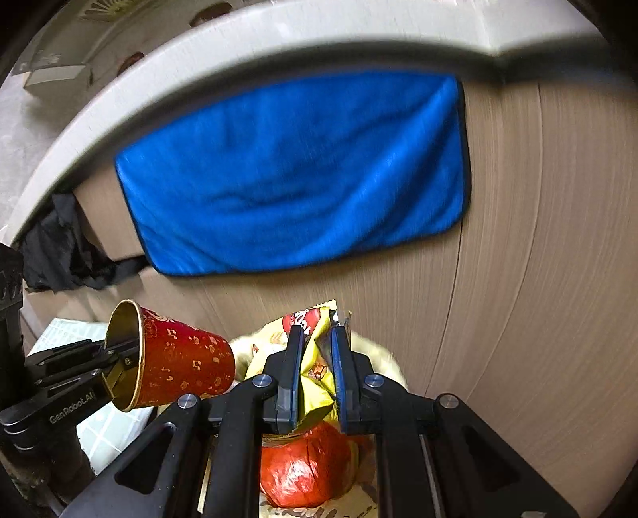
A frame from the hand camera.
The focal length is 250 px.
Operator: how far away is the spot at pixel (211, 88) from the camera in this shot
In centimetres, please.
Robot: 15.6
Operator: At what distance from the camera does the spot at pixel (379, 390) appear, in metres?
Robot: 0.072
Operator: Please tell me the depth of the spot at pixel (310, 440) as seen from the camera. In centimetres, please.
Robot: 16.4
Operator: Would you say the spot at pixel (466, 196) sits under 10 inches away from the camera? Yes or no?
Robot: Yes
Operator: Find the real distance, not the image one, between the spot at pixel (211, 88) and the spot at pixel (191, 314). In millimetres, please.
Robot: 272
